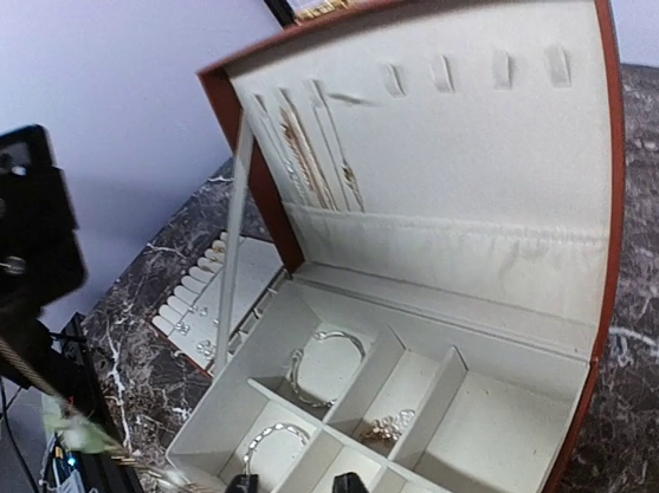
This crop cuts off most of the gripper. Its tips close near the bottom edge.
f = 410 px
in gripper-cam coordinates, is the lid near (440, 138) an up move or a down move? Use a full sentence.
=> To line up on the lid near (440, 138), the camera view shows the gripper should go up.
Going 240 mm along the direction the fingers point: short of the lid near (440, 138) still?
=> No
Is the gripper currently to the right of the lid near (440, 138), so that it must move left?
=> No
